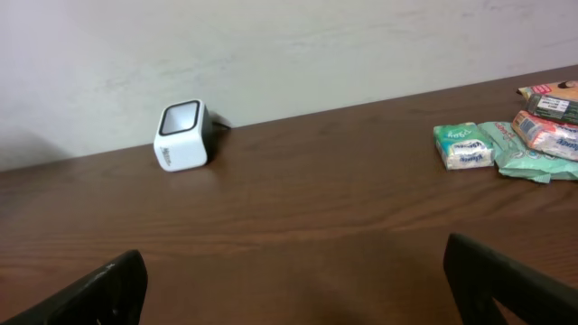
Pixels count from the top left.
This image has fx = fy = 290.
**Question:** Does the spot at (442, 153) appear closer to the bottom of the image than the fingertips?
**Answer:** No

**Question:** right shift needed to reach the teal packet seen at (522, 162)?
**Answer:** Yes

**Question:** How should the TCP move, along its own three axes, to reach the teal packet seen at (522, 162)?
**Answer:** 26.0 cm to the right, 6.4 cm down, 22.1 cm forward

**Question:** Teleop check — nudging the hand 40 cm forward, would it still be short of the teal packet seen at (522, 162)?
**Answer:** No

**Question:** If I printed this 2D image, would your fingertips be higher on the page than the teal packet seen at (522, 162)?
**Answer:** No

